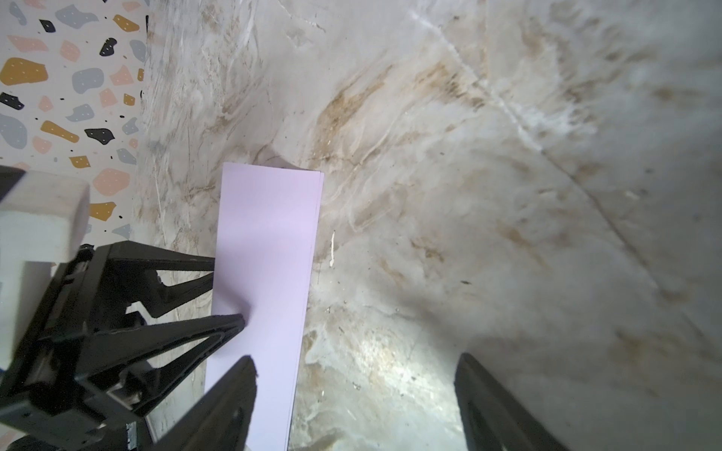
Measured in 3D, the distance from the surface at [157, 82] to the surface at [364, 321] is 0.550 m.
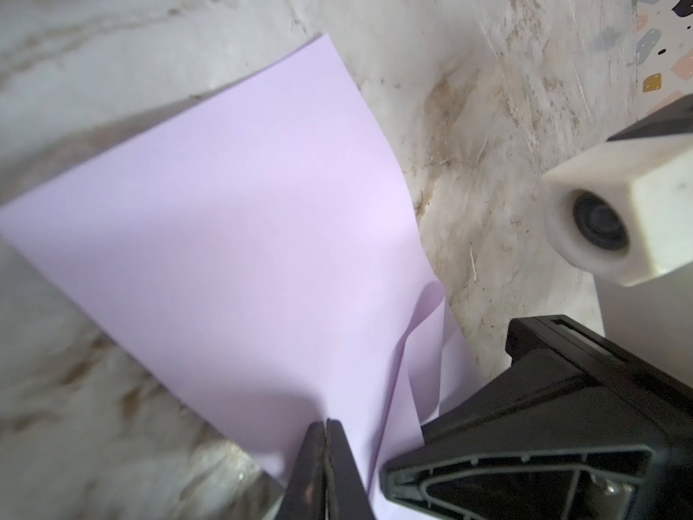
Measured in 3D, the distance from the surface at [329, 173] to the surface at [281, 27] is 0.041 m.
